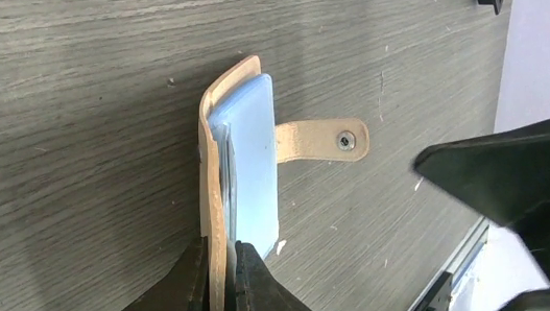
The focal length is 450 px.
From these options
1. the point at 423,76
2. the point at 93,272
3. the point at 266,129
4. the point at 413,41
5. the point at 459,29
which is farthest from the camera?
the point at 459,29

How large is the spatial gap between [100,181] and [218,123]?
0.165 feet

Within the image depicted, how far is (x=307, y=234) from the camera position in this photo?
0.975 ft

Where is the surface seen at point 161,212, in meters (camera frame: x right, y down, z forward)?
(-0.050, 0.025, 0.192)

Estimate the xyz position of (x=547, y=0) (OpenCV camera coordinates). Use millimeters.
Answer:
(344, -195, 627)

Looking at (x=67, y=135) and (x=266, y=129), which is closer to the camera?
(x=67, y=135)

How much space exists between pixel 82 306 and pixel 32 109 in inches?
3.09

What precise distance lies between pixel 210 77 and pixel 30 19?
0.273 ft

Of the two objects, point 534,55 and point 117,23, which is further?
point 534,55

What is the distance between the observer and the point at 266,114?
8.58 inches

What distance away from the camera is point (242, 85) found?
0.208 m

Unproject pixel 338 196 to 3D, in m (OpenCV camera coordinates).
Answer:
(0.044, 0.030, 0.325)

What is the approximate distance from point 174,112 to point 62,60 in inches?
2.12

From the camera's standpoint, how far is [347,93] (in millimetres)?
310

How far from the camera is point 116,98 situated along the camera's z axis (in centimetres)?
16.6

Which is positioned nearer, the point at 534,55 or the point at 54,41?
the point at 54,41

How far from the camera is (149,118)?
0.180 metres

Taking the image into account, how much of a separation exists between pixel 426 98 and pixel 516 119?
319mm

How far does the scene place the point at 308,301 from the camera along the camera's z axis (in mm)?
314

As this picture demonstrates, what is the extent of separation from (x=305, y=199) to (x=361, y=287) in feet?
0.466

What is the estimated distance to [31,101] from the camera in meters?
0.140

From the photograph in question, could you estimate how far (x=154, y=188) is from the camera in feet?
0.614

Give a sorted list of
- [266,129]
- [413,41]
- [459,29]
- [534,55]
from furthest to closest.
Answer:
[534,55], [459,29], [413,41], [266,129]
